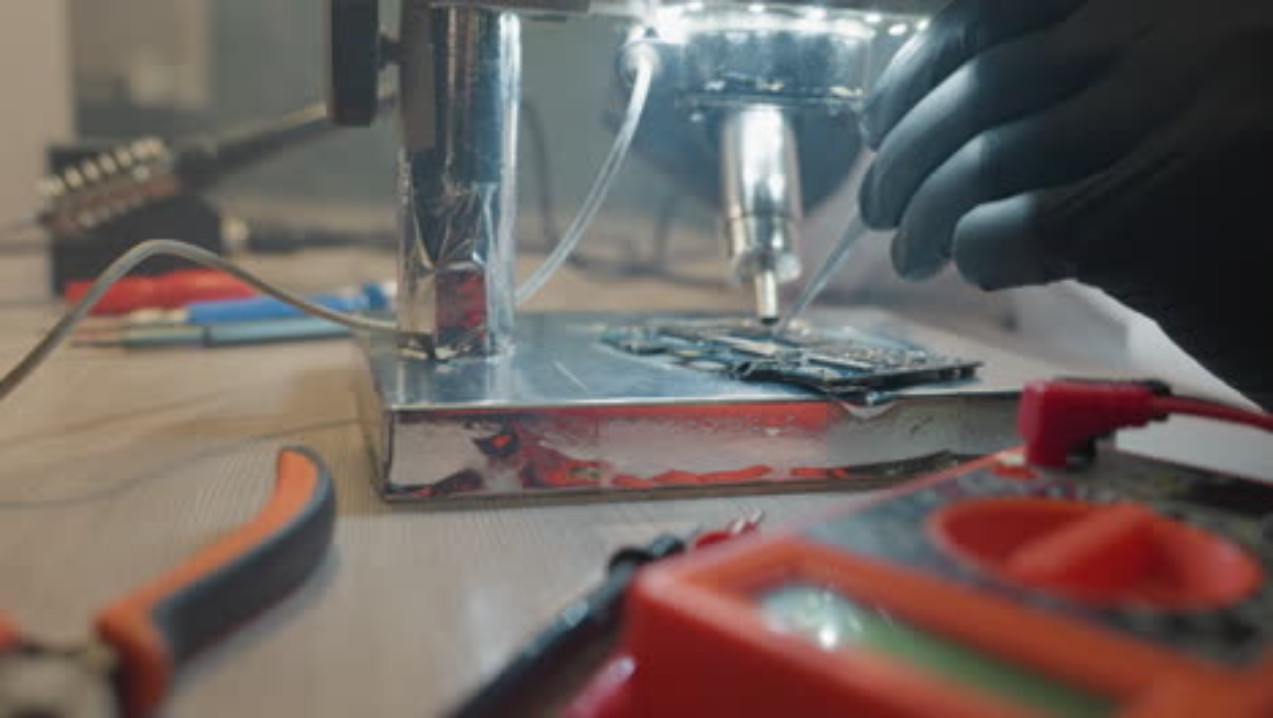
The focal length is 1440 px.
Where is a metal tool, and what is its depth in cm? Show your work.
Position in the image: (825, 273)
Opposite edges: (779, 333), (860, 218)
Size in the image = √((860 - 779)² + (333 - 218)²) = 141 px
Actual size ≈ 4.3 cm
Depth = focal length · actual size / size in the image = 1440 · 4.3 / 141 = 43.9 cm
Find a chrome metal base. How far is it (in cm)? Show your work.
Position in the image: (637, 422)
Opposite edges: (360, 412), (1013, 433)
Size in the image = √((1013 - 360)² + (433 - 412)²) = 653 px
Actual size ≈ 15.9 cm
Depth = focal length · actual size / size in the image = 1440 · 15.9 / 653 = 35.1 cm
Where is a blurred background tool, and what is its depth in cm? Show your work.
Position in the image: (161, 194)
Opposite edges: (6, 232), (393, 99)
Size in the image = √((393 - 6)² + (232 - 99)²) = 409 px
Actual size ≈ 17.8 cm
Depth = focal length · actual size / size in the image = 1440 · 17.8 / 409 = 62.7 cm
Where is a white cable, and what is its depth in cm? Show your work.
Position in the image: (599, 180)
Opposite edges: (518, 305), (654, 61)
Size in the image = √((654 - 518)² + (305 - 61)²) = 279 px
Actual size ≈ 8.3 cm
Depth = focal length · actual size / size in the image = 1440 · 8.3 / 279 = 42.8 cm
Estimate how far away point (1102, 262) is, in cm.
35.6
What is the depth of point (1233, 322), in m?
0.352
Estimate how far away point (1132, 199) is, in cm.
34.4
